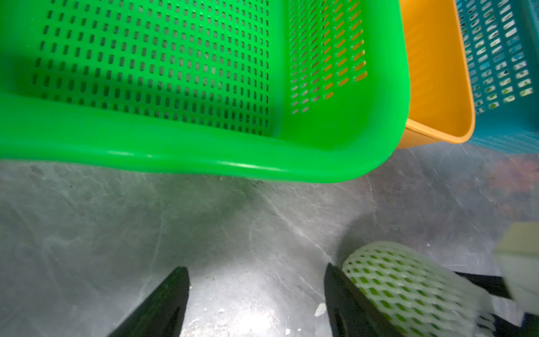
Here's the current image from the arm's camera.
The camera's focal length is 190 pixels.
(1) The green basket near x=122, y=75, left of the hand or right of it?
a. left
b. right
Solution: a.
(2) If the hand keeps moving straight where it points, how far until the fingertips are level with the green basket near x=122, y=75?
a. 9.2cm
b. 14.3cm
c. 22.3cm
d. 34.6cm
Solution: a.
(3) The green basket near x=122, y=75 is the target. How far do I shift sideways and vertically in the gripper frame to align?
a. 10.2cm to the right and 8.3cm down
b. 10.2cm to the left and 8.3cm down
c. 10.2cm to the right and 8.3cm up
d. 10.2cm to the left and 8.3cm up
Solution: d.
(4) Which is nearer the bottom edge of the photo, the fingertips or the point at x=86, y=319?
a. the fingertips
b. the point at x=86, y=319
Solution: b.
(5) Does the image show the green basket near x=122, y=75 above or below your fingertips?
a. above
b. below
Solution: a.
